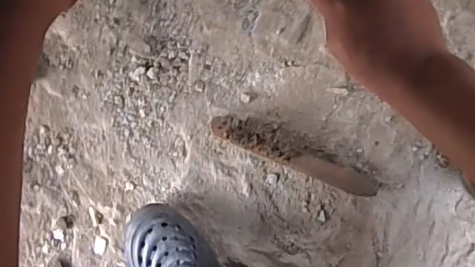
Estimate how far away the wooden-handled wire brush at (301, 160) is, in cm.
66.2
